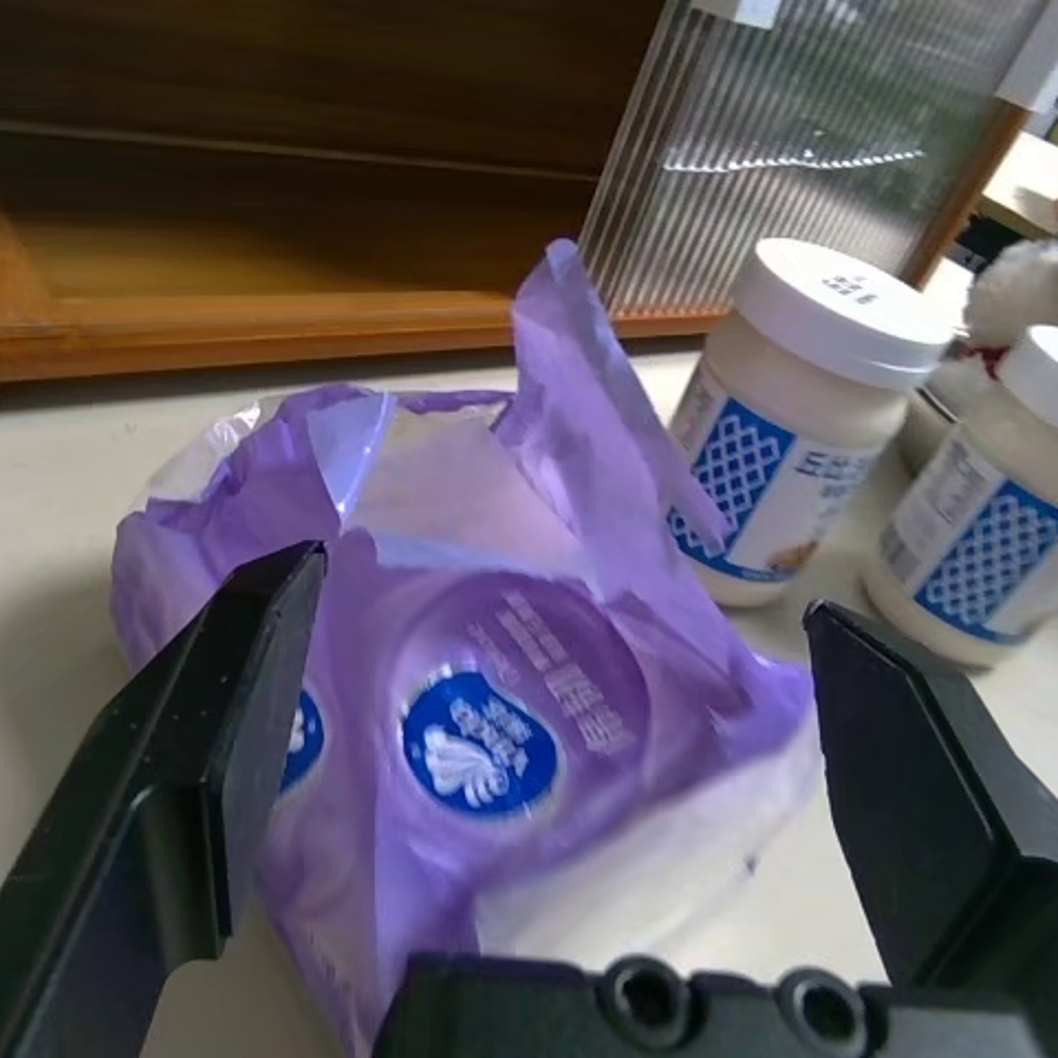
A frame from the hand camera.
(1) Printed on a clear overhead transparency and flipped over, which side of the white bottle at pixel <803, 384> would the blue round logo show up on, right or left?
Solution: Right
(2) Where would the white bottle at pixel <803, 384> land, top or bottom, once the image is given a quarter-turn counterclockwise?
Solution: Top
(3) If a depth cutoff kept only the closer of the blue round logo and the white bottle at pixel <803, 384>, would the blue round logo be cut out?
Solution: No
